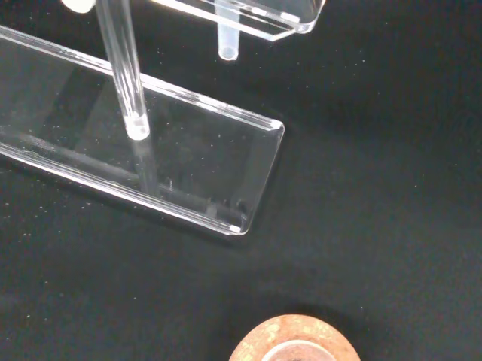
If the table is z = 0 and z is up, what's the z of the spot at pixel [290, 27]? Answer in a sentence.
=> It's 7 inches up.
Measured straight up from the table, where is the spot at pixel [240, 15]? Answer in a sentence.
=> It's 7 inches up.
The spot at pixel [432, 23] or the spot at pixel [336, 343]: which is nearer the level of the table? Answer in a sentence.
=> It's the spot at pixel [432, 23].
